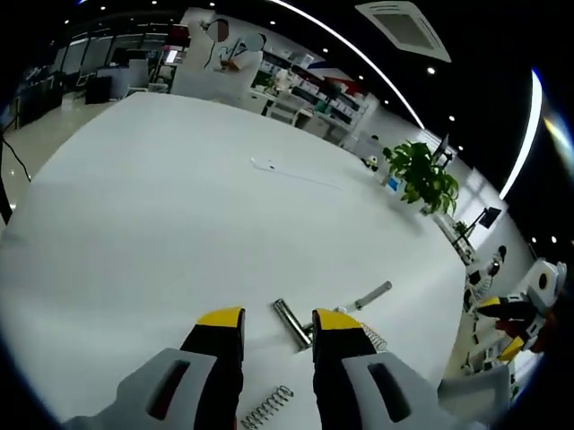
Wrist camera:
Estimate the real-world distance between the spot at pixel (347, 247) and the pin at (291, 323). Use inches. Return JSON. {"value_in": 7.8}
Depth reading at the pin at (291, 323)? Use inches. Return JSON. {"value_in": 6.7}
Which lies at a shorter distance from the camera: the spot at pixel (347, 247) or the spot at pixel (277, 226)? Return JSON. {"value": "spot at pixel (277, 226)"}
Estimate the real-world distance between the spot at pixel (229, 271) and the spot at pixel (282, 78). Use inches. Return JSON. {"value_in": 169.3}
